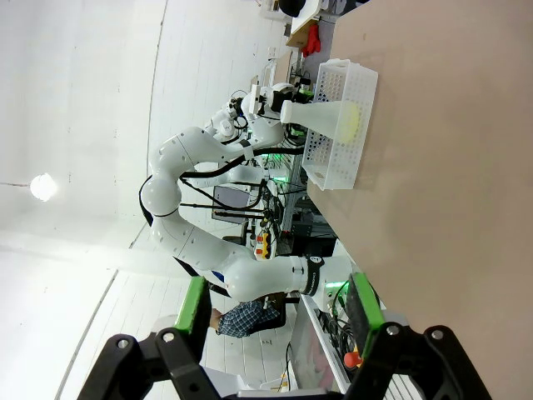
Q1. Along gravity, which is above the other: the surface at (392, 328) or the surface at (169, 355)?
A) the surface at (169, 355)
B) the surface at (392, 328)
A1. A)

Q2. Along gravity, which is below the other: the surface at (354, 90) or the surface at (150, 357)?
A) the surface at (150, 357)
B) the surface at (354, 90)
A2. B)

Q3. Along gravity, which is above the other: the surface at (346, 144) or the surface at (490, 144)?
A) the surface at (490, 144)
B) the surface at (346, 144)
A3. B)

